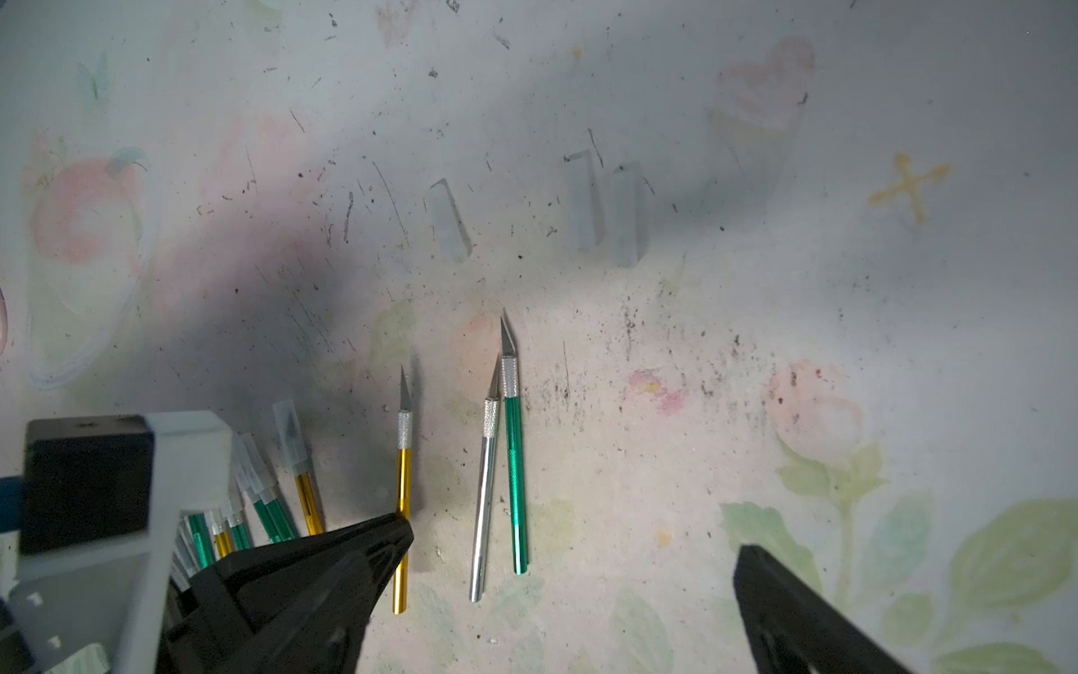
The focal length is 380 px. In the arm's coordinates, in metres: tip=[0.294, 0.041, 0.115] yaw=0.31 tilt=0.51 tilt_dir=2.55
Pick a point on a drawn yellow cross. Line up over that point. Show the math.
Drawn yellow cross: at (937, 174)
Where the gripper would land: (615, 438)
Gap right in the image ≈ 0.124 m
Gap up in the image ≈ 0.112 m
Image right, in the arm's axes = (cos(yaw), sin(yaw)) = (cos(0.31), sin(0.31)) = (0.952, 0.305)
Image up, in the arm's axes = (-sin(yaw), cos(yaw)) = (-0.305, 0.952)
Move = gap right × image right + gap up × image up = 0.124 × (0.952, 0.305) + 0.112 × (-0.305, 0.952) = (0.084, 0.144) m
Target = tip + move = (0.294, 0.041) + (0.084, 0.144) = (0.378, 0.185) m
Length of the move = √(0.084² + 0.144²) = 0.167 m
Lined up already (within 0.02 m)? 0.167 ≥ 0.02, so no
